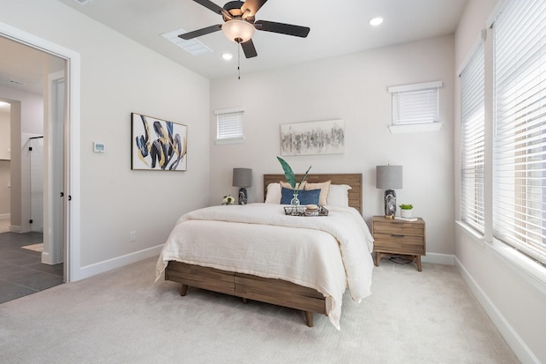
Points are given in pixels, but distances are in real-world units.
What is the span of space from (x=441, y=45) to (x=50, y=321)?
513cm

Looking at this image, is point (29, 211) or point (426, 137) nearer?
point (426, 137)

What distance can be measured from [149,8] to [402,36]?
3.11 metres

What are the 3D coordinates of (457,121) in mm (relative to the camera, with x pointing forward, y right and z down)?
(3258, 2306, -760)

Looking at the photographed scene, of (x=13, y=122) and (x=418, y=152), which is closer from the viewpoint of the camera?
(x=418, y=152)

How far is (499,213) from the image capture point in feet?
6.83

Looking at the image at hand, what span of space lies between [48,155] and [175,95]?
6.24 feet

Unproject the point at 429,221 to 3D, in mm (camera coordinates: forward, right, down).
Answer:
(3528, 2118, 539)

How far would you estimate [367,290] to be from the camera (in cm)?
207

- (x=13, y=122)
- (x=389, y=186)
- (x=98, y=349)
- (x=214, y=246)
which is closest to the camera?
(x=98, y=349)

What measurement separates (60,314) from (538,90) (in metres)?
3.80

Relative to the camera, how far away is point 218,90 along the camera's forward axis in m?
4.96

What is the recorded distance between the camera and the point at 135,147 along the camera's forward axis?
3.61 meters

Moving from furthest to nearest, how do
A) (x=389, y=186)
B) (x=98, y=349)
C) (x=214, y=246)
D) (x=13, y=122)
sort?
(x=13, y=122), (x=389, y=186), (x=214, y=246), (x=98, y=349)

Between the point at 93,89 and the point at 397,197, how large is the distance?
4119 mm

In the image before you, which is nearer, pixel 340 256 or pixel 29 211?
pixel 340 256

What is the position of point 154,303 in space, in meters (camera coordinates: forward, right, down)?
(2.39, -1.07, 1.11)

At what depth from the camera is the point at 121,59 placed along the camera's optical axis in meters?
3.45

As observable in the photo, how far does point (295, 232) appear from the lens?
2.10 metres

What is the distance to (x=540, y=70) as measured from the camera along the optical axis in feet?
4.99

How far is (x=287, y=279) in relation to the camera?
79.1 inches

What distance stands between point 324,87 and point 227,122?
1893 mm

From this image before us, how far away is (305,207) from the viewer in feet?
8.98
